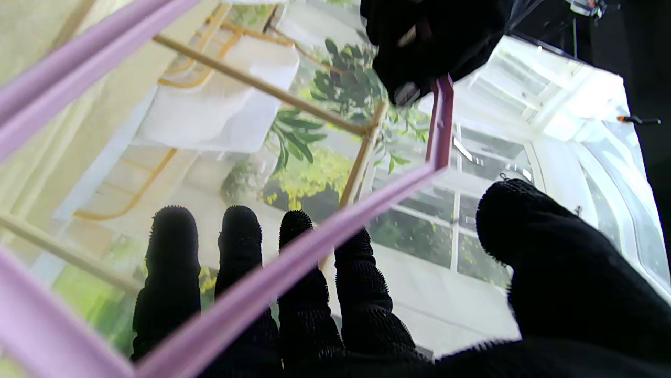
> distance camera the surface at (435,331)
A rough figure will do.
~48 cm
> distance camera the surface at (445,200)
A rough figure will do.
~59 cm
> distance camera the surface at (305,150)
A rough figure will do.
~57 cm
